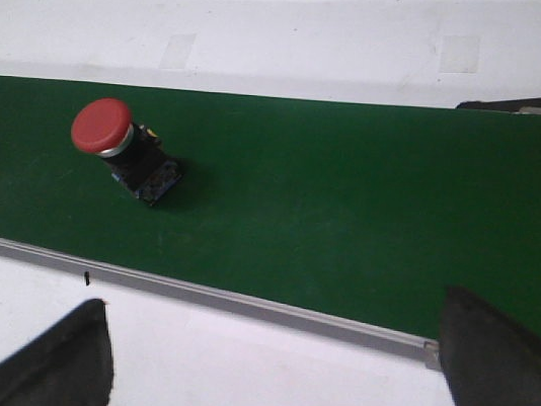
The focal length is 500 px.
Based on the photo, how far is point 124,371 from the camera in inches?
14.95

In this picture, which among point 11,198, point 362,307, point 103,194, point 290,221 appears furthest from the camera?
point 11,198

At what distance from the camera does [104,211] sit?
360 millimetres

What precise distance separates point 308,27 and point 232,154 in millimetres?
196

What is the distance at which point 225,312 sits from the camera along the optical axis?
0.38 metres

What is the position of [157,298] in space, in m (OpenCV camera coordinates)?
(-0.090, 0.076, 0.399)

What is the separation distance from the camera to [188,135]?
36.9 cm

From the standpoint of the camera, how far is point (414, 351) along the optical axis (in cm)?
32.3

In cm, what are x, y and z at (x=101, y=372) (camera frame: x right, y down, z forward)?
(-3.6, 3.6, 10.7)

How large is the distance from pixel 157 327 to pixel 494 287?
0.801 ft

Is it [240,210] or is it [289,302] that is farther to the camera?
[240,210]

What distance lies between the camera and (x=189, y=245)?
32.8 cm

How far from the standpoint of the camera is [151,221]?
13.58 inches

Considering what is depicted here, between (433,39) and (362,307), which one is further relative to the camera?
(433,39)

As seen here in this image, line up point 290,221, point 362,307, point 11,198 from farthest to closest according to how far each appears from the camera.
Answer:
point 11,198, point 290,221, point 362,307

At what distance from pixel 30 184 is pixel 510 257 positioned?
0.34 m

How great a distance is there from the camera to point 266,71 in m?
0.47

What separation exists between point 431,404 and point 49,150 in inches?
13.22

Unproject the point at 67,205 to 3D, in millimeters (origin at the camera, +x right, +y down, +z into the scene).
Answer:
(-151, 1, 372)

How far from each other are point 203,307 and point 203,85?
0.716ft

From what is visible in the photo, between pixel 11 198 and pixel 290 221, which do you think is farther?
pixel 11 198

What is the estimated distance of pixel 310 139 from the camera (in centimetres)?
33.9

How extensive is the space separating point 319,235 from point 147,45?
332 millimetres
